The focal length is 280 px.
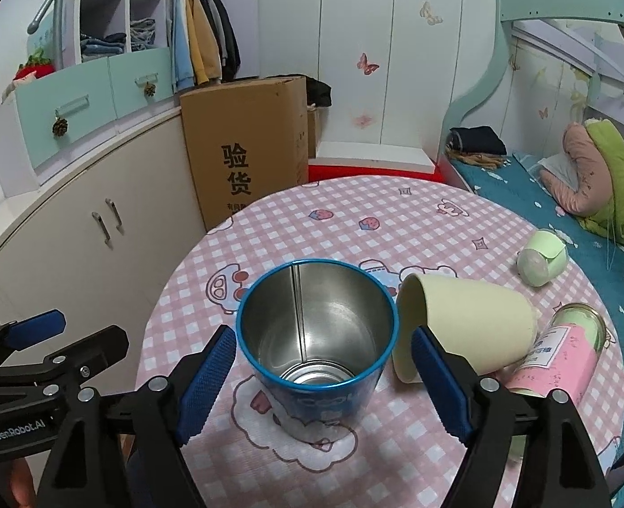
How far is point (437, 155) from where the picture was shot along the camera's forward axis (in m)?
1.55

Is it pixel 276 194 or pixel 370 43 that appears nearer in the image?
pixel 276 194

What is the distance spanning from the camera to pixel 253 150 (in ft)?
3.19

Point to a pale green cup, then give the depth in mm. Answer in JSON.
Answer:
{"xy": [542, 258], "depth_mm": 226}

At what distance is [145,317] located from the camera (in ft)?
2.81

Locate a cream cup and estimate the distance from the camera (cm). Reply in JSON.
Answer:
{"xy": [462, 325], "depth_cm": 14.7}

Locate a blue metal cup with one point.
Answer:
[316,338]

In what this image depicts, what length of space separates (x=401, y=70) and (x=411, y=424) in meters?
1.67

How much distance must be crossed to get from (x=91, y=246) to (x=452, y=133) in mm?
1761

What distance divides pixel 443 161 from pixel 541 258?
4.799ft

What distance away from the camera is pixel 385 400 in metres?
0.18

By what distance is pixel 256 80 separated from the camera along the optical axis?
3.027ft

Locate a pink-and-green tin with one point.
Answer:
[560,351]

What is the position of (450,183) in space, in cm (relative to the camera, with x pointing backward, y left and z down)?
(-136.5, -76.9, -39.7)

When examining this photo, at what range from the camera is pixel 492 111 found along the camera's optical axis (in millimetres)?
1281

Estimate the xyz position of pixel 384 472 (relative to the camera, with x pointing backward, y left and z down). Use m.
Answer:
(-0.137, -0.047, 0.148)

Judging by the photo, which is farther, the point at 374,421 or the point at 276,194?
the point at 276,194

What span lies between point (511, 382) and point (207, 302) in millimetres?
275

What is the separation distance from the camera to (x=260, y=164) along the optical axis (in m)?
1.01

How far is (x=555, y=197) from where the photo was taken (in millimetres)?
1027

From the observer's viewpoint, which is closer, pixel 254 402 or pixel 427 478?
pixel 427 478

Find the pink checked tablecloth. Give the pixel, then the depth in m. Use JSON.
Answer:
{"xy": [367, 217], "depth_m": 0.369}
